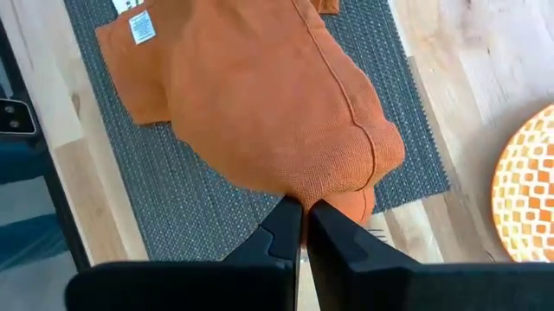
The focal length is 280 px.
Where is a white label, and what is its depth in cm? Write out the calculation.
Pixel: (143, 31)
Opposite edges: (131, 32), (151, 22)
Span in pixels = sqrt((151 - 131)^2 + (32 - 22)^2) = 22 px
True span: about 2.5 cm
Distance from the camera = focal length * true span / span in pixels = 280 * 2.5 / 22 = 31.8 cm
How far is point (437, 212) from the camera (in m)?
0.307
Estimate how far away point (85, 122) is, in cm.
34.4
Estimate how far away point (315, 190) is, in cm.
10.4
